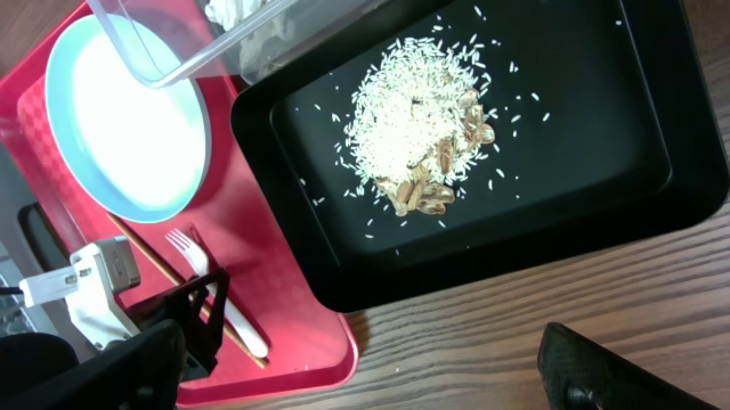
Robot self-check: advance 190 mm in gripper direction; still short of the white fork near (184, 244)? Yes.
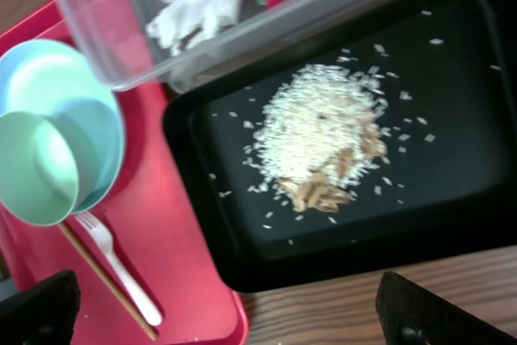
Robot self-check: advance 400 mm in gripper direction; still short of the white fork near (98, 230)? No.
